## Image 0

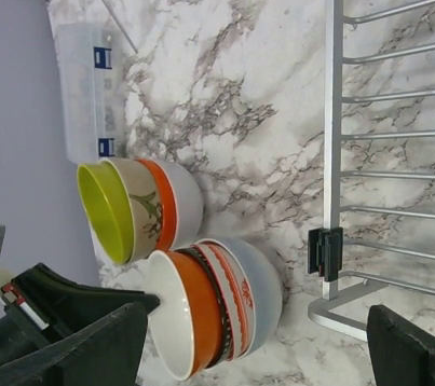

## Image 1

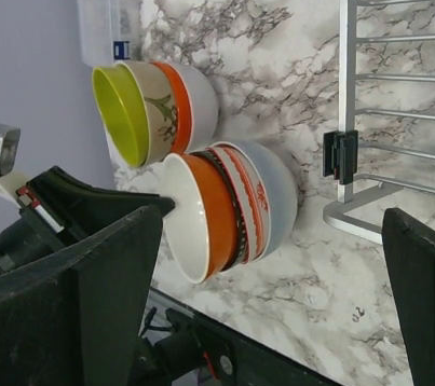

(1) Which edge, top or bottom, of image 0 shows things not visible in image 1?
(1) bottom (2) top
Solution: 2
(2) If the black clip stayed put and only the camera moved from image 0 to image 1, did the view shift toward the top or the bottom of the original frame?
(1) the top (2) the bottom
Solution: 2
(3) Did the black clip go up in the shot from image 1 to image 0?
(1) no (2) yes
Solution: 1
